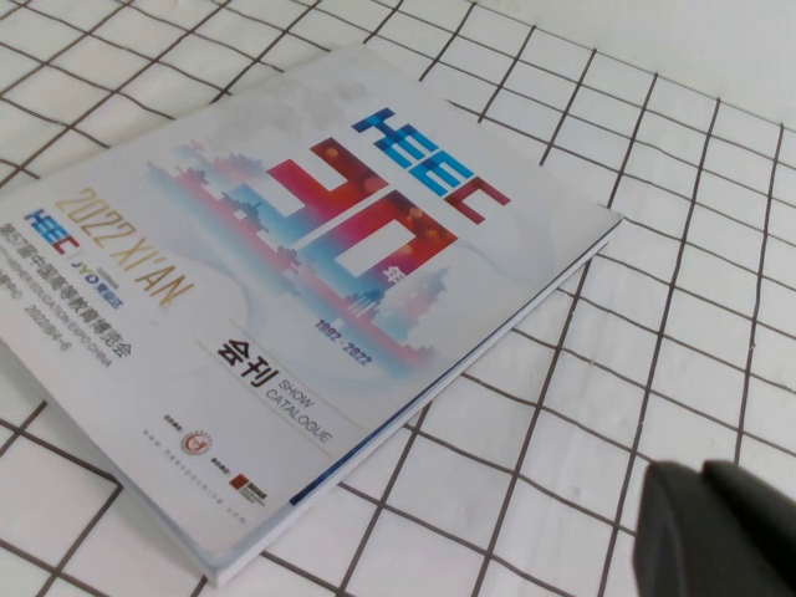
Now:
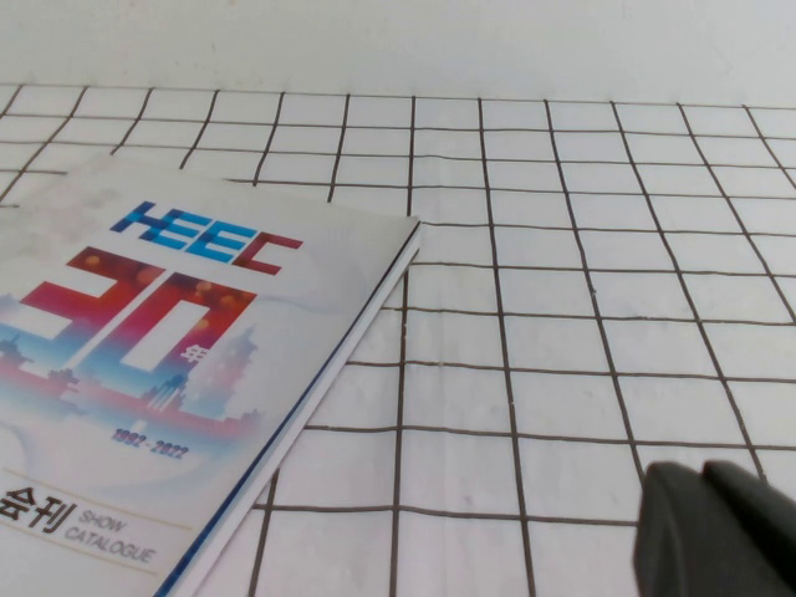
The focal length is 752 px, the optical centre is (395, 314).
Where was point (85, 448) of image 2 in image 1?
[294, 327]
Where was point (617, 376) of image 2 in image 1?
[742, 434]
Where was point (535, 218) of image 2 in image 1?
[726, 249]
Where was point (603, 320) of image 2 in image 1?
[751, 376]
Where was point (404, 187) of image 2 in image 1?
[616, 170]
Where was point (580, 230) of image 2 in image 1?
[763, 278]
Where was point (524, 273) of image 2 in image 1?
[696, 301]
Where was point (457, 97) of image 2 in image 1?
[697, 90]
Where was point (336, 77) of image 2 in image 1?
[592, 28]
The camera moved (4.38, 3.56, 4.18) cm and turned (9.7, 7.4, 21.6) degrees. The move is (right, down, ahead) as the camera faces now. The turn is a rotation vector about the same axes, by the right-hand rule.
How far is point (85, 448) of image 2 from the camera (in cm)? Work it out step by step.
In image 1: (294, 327)
Lens distortion: small
With the camera's turn undone = (294, 327) rotated by (-9.7, -7.4, -21.6) degrees = (229, 512)
Shift in x = 229 - 85 = 144 px
Pixels from centre = 229 - 395 = -166 px
Depth = (focal length · move right - pixels from centre · move ahead) / shift = (752 · 4.38 - (-166) · 4.18) / 144 = (3293.76 - (-693.88)) / 144 = 3987.64 / 144 = 27.7 cm
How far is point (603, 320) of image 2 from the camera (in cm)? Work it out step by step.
In image 1: (751, 376)
Lens distortion: small
With the camera's turn undone = (751, 376) rotated by (-9.7, -7.4, -21.6) degrees = (665, 383)
Shift in y = 383 - 320 = 63 px
Pixels from centre = 383 - 314 = 69 px
Depth = (focal length · move down - pixels from centre · move ahead) / shift = (752 · 3.56 - 69 · 4.18) / 63 = (2677.12 - 288.42) / 63 = 2388.7 / 63 = 37.9 cm
